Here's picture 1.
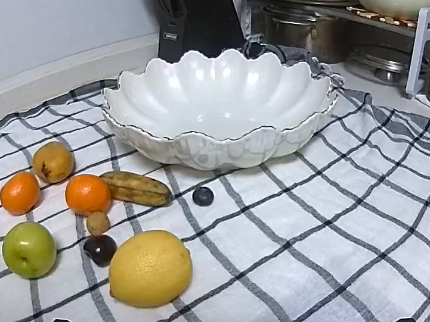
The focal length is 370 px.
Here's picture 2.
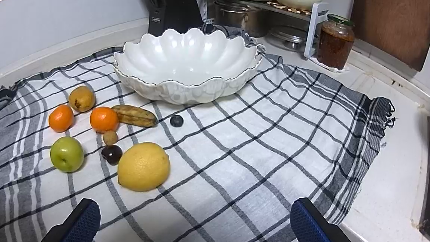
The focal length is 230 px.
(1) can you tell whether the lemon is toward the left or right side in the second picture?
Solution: Left.
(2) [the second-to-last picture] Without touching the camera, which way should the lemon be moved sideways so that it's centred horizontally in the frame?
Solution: Right.
